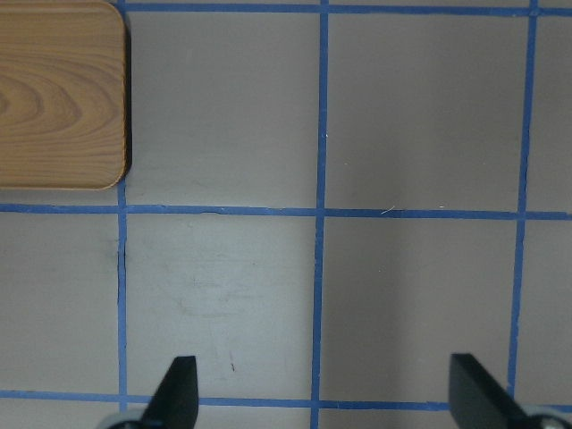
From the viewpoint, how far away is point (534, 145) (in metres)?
0.491

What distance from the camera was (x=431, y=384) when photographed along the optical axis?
0.511 metres

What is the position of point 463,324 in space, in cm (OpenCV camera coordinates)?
(21.2, 13.6, 50.5)

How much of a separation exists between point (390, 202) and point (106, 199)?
344 millimetres

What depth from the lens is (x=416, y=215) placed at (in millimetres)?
498

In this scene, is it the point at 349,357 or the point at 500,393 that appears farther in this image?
the point at 349,357

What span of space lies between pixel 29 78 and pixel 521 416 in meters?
0.578

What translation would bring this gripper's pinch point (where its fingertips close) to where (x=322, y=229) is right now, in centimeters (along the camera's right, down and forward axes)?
(2.7, -4.0, 34.1)

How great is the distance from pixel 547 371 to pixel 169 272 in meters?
0.481

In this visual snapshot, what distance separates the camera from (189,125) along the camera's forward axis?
1.630ft

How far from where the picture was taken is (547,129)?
1.606 ft

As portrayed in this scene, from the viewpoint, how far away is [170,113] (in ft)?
1.628

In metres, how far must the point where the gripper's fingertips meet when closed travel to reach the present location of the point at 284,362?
0.374

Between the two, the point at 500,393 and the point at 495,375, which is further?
the point at 495,375

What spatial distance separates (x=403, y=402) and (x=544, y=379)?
0.578 ft

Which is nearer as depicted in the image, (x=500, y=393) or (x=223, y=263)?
(x=500, y=393)

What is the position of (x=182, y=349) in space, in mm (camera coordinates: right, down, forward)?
(-133, 169, 513)

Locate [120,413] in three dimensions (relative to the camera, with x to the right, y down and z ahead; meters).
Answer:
(-0.214, 0.252, 0.519)

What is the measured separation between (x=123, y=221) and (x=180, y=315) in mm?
134

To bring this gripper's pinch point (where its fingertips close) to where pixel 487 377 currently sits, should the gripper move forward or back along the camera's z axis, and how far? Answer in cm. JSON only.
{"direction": "back", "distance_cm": 3.4}

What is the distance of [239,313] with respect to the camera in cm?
50.9

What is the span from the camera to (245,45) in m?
0.490

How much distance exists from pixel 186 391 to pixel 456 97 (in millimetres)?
467

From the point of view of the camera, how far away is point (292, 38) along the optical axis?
0.489 m

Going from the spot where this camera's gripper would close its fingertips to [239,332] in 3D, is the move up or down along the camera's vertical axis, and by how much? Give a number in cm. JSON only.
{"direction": "down", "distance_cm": 8.9}
